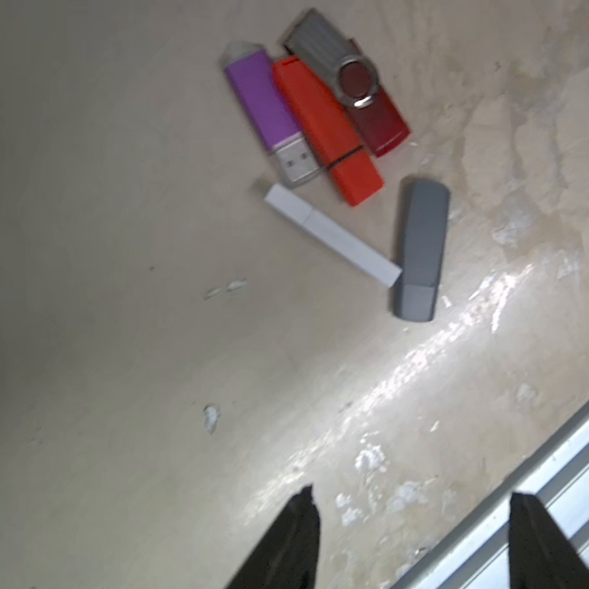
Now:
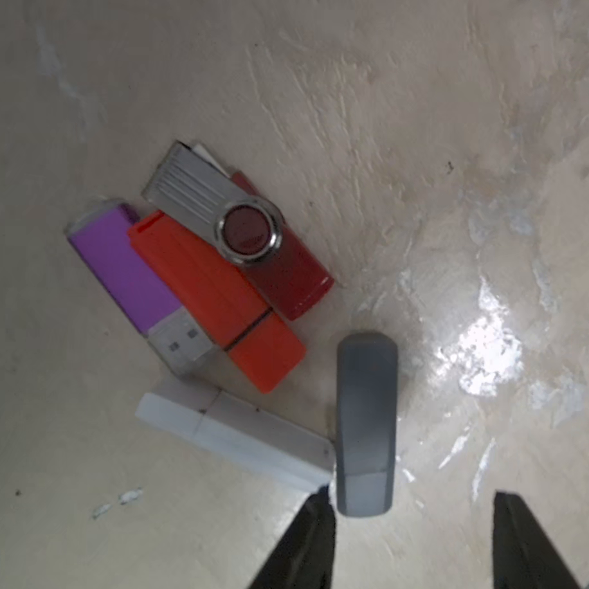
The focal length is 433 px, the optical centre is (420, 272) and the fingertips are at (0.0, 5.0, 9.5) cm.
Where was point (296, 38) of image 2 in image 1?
out of view
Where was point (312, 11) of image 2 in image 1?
out of view
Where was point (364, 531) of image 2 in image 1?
[409, 340]
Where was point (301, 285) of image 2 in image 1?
[386, 132]
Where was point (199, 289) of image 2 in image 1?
[316, 118]
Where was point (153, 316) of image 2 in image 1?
[279, 135]
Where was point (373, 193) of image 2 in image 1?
[442, 76]
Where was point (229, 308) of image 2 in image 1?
[334, 138]
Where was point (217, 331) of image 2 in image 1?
[323, 154]
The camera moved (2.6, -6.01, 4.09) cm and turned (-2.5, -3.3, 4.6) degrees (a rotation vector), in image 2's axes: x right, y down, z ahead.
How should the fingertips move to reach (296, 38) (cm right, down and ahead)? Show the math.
In image 1: out of view, so can't triangulate
Depth by eye ≈ 11.9 cm
Right of the camera ≈ -3.4 cm
Down from the camera ≈ -6.0 cm
Offset = (right, down, depth) − fingertips = (-3.4, -6.0, 11.9) − (0.0, 5.0, 9.5) = (-3.4, -11.0, 2.4) cm
Would the fingertips close on that exact spot? no
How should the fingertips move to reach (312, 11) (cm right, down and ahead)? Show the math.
In image 1: out of view, so can't triangulate
Depth by eye ≈ 11.9 cm
Right of the camera ≈ -3.0 cm
Down from the camera ≈ -6.7 cm
Offset = (right, down, depth) − fingertips = (-3.0, -6.7, 11.9) − (0.0, 5.0, 9.5) = (-3.0, -11.7, 2.4) cm
Would the fingertips close on that exact spot? no
